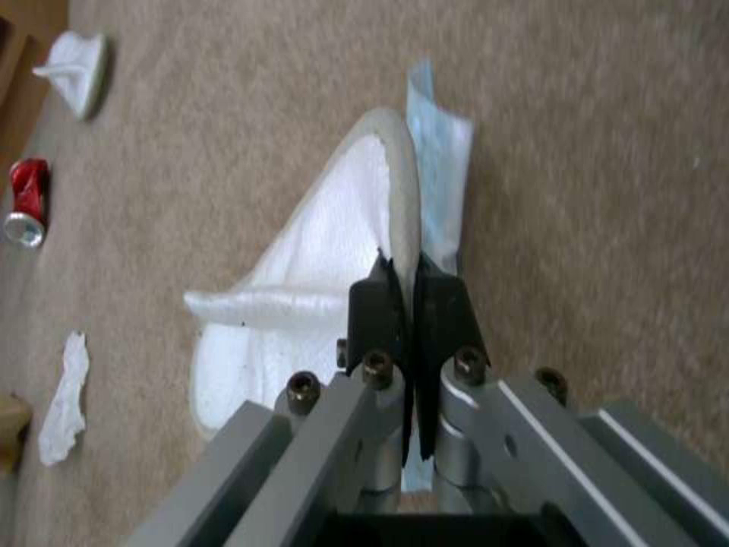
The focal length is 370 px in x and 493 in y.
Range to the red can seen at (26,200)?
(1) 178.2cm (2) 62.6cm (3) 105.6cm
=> 2
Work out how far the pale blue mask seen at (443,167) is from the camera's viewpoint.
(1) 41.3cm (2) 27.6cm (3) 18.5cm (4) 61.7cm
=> 3
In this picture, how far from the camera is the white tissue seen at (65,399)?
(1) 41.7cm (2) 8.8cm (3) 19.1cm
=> 1
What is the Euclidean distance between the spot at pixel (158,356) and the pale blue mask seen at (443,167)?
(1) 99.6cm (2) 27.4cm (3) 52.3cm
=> 2
